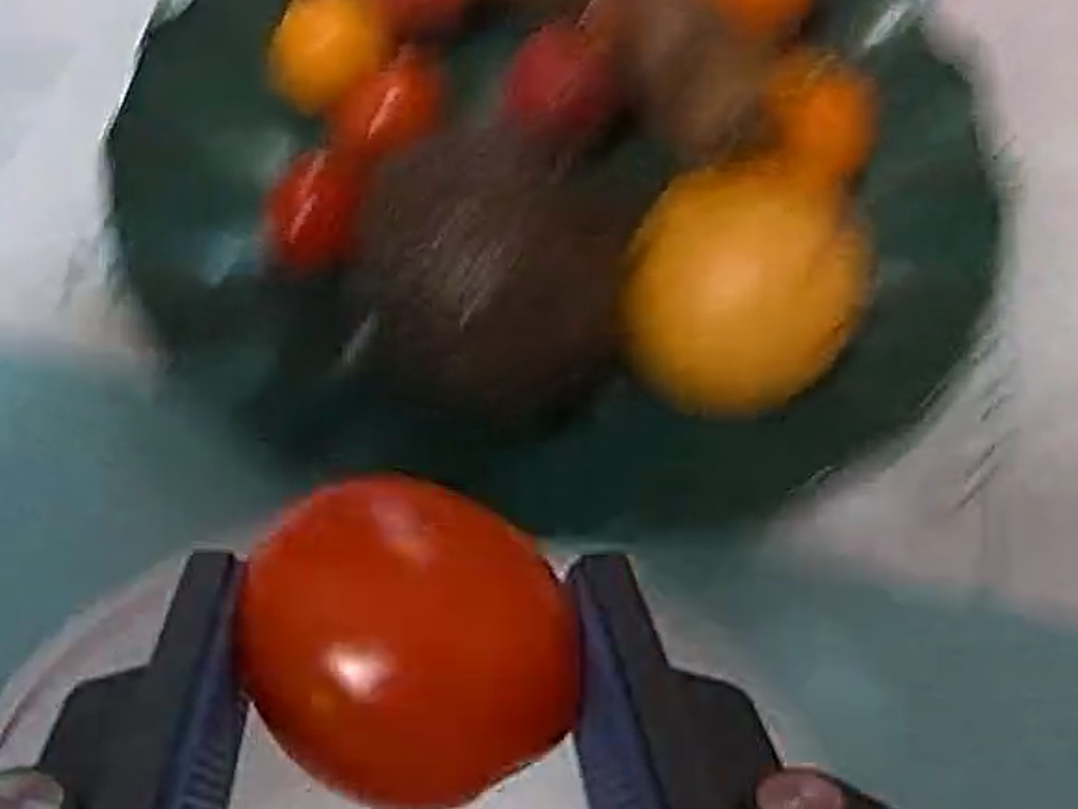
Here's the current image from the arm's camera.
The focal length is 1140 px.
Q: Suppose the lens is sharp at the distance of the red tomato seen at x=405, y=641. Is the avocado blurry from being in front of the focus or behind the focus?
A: Behind the focus
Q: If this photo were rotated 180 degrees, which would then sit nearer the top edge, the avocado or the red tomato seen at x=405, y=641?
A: The red tomato
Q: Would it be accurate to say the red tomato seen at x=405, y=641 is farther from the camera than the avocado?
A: No
